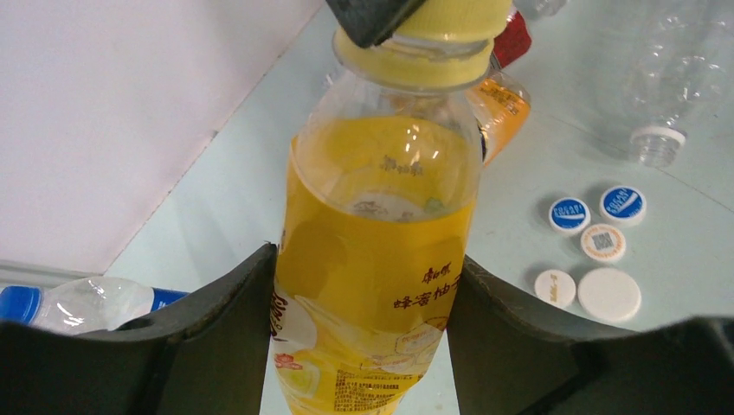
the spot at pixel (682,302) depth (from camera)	10.0 in
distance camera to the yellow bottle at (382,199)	3.6 in
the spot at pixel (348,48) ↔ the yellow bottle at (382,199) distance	1.4 in
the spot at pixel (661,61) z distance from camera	12.0 in
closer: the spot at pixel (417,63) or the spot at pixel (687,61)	the spot at pixel (417,63)
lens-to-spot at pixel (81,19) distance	18.4 in
